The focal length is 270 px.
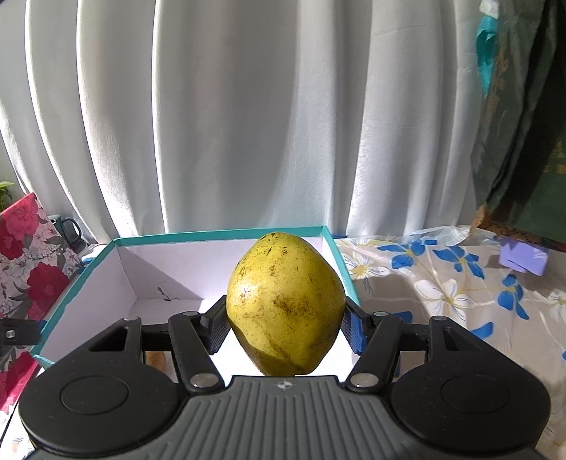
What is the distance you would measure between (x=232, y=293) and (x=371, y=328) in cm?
6.0

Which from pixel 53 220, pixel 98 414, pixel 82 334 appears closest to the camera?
pixel 98 414

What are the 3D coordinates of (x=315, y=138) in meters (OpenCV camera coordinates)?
(0.052, -0.148, 0.421)

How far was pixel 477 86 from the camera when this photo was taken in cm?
32.6

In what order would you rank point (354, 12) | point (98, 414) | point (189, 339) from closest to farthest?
point (98, 414) → point (189, 339) → point (354, 12)

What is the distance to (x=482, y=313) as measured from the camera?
296mm

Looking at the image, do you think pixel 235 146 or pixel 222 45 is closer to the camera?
pixel 222 45

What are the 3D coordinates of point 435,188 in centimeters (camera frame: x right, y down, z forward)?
(28.3, -7.8, 44.3)

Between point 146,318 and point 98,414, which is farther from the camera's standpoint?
point 146,318

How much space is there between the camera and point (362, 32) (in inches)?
12.98

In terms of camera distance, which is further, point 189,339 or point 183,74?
point 183,74

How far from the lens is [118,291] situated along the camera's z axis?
0.317 metres

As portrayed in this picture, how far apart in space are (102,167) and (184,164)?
168 mm

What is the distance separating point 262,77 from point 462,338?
41.5cm

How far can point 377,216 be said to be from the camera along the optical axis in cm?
47.7

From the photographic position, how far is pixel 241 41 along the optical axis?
0.335 metres

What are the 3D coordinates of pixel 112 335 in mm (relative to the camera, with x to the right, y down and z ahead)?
(-57, 35, 73)

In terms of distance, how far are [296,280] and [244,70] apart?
37.1 centimetres

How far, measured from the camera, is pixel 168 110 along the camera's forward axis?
14.31 inches

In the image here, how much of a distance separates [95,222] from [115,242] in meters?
0.255

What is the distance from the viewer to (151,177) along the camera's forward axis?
0.435m

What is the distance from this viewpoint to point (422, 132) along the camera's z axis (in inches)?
15.21

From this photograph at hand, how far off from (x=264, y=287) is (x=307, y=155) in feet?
1.196
